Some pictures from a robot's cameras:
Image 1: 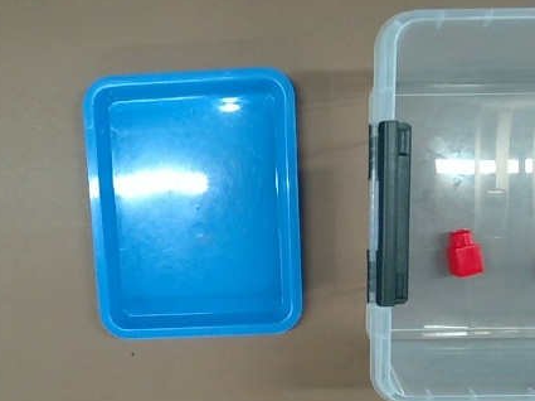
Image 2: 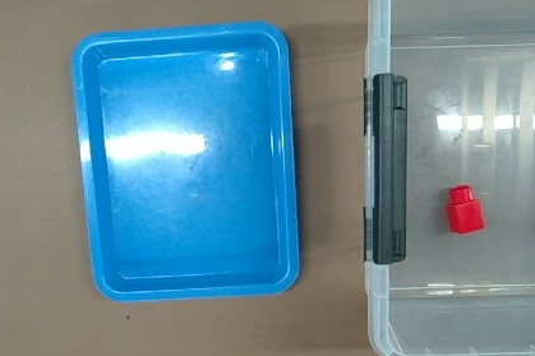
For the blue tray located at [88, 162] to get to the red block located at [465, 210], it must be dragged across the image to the right.
